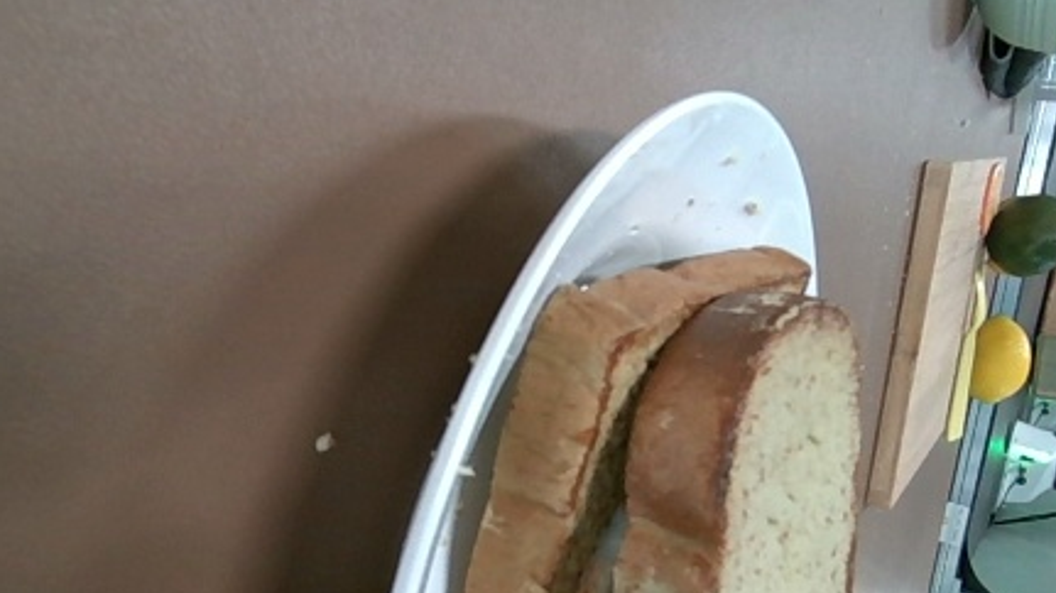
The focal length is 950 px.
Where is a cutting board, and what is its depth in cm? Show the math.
Position in the image: (961, 189)
Endpoints: (896, 502), (964, 163)
Apparent size = sqrt((964 - 896)**2 + (502 - 163)**2) = 346 px
Actual size ~ 24.0 cm
Depth = focal length * actual size / apparent size = 950 * 24.0 / 346 = 65.9 cm
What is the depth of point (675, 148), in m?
0.187
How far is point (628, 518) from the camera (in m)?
0.165
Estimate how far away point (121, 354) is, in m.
0.127
